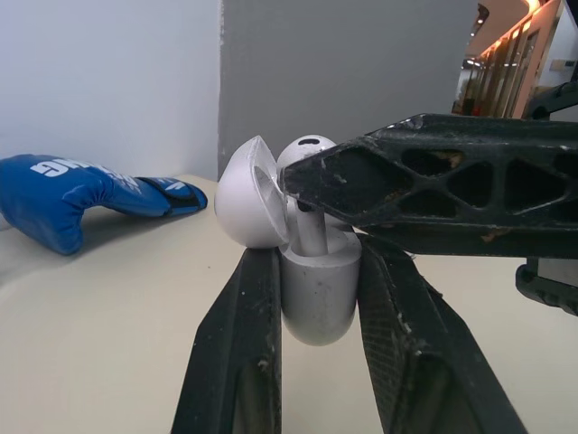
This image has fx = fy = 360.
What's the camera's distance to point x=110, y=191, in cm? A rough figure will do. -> 42cm.
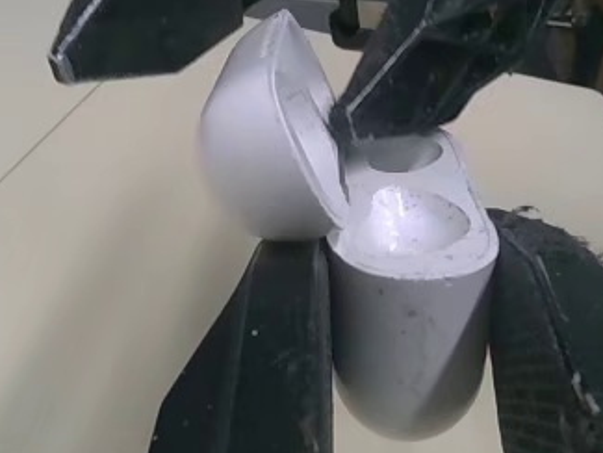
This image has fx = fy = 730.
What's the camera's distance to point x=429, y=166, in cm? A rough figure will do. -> 9cm.
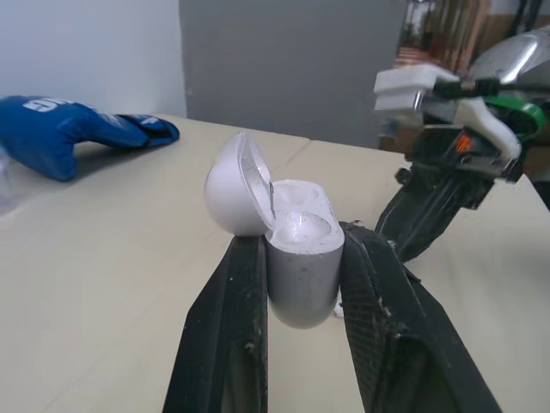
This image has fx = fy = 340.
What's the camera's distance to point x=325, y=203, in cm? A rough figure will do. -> 10cm.
